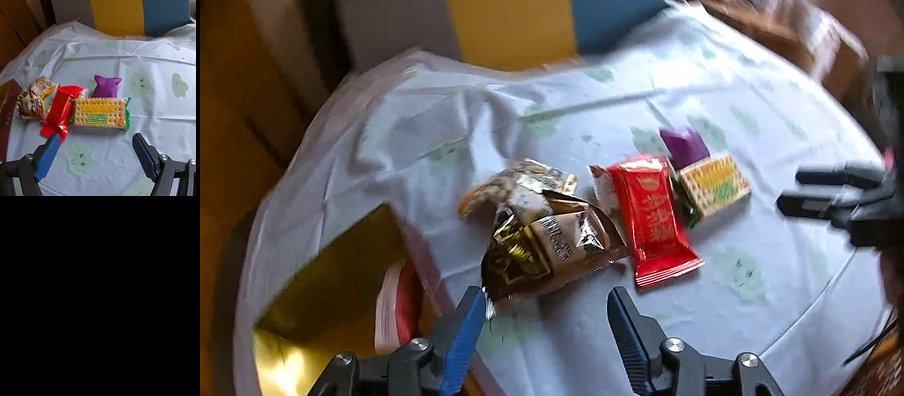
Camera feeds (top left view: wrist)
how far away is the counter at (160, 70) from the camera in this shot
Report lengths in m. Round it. 0.23
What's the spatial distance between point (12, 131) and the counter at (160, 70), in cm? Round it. 41
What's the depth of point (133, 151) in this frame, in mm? 158
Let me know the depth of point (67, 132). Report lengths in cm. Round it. 20
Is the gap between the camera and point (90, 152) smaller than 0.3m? yes
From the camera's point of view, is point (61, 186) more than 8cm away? yes
